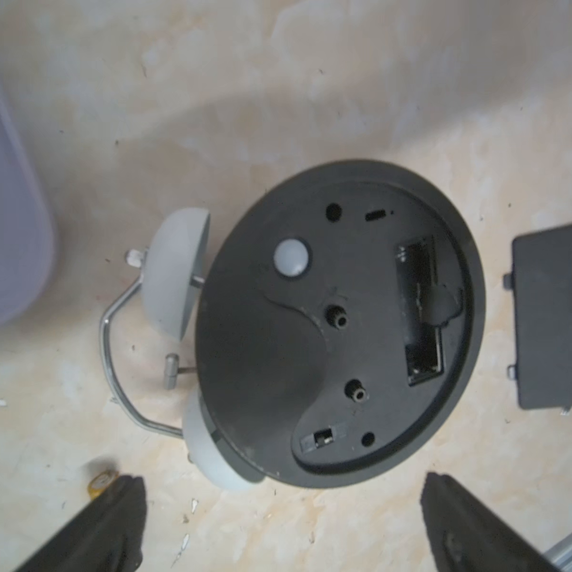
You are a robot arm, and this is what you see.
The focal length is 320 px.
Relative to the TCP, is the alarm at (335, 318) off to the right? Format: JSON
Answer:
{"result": true}
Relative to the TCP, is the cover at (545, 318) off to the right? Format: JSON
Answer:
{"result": true}
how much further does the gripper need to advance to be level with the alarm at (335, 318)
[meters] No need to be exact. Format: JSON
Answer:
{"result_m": 0.03}
